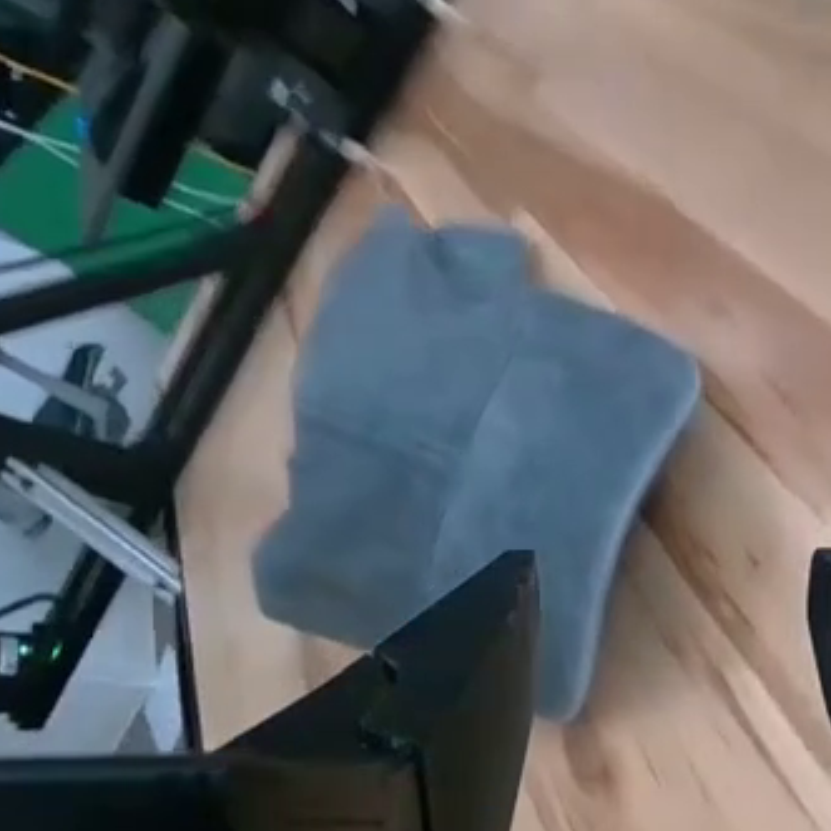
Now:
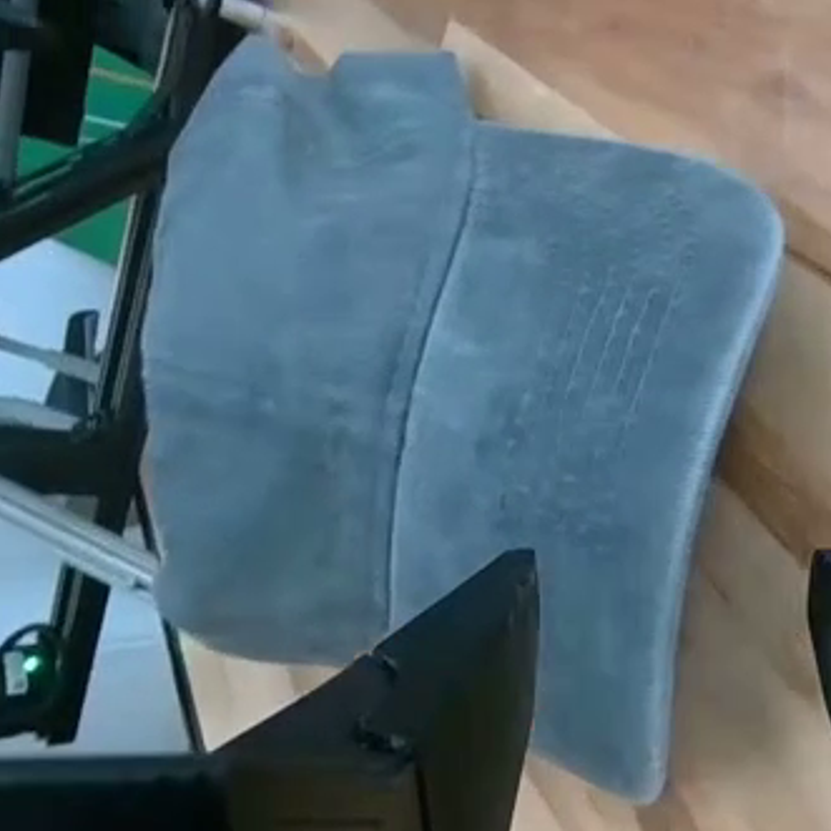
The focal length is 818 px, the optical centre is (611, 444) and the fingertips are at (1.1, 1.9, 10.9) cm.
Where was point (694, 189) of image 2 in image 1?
[656, 351]
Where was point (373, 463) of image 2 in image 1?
[439, 481]
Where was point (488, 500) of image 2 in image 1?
[507, 513]
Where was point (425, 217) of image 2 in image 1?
[492, 340]
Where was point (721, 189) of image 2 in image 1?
[671, 354]
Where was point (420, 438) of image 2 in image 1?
[470, 471]
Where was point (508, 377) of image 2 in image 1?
[530, 443]
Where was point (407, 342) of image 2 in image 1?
[470, 414]
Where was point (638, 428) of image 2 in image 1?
[602, 480]
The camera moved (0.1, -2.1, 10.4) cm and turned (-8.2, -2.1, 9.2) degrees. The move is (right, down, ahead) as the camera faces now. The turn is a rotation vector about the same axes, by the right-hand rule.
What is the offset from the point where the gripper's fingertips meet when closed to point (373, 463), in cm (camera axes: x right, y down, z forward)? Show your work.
In image 1: (439, 481)
Lens distortion: small
With the camera's turn undone = (439, 481) rotated by (8.2, 2.1, -9.2) degrees = (468, 389)
Parallax in x = 468 - 373 = 95 px
Pixels from centre = 468 - 611 = -143 px
Depth = (focal length · move right - pixels from centre · move ahead) / parallax = (818 · 0.1 - (-143) · 10.4) / 95 = (81.8 - (-1487.2)) / 95 = 1569 / 95 = 16.5 cm
Right of the camera = (x - centre x) · depth / focal length = (373 - 611) · 16.5 / 818 = -4.8 cm
Down from the camera = (y - centre y) · depth / focal length = (463 - 444) · 16.5 / 818 = 0.4 cm
From the fingertips = (right, down, depth) - fingertips = (-4.8, 0.4, 16.5) - (1.1, 1.9, 10.9) = (-5.9, -1.5, 5.6) cm
Between the fingers? no
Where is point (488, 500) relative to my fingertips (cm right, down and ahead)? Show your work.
In image 1: (507, 513)
Lens distortion: small
With the camera's turn undone = (507, 513) rotated by (8.2, 2.1, -9.2) degrees = (540, 409)
Parallax in y = 409 - 500 = -91 px
Pixels from centre = 409 - 444 = -35 px
Depth = (focal length · move down - pixels from centre · move ahead) / parallax = (818 · (-2.1) - (-35) · 10.4) / (-91) = (-1717.8 - (-364)) / (-91) = -1353.8 / (-91) = 14.9 cm
Right of the camera = (x - centre x) · depth / focal length = (488 - 611) · 14.9 / 818 = -2.2 cm
Down from the camera = (y - centre y) · depth / focal length = (500 - 444) · 14.9 / 818 = 1.0 cm
From the fingertips = (right, down, depth) - fingertips = (-2.2, 1.0, 14.9) - (1.1, 1.9, 10.9) = (-3.3, -0.9, 4.0) cm
Between the fingers? no
